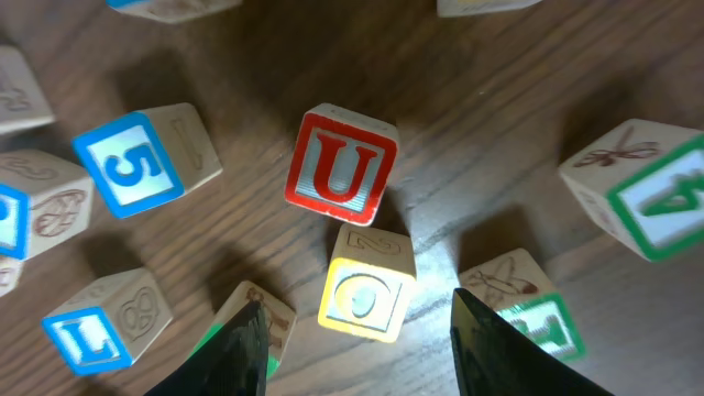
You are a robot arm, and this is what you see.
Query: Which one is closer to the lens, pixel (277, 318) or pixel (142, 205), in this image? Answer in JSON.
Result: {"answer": "pixel (142, 205)"}
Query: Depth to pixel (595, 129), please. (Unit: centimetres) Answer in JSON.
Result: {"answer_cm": 12.9}
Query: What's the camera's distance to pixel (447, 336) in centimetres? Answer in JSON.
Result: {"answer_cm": 16.3}
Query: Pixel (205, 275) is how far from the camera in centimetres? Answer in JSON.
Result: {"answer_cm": 16.5}
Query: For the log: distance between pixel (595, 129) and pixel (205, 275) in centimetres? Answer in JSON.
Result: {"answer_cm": 17.2}
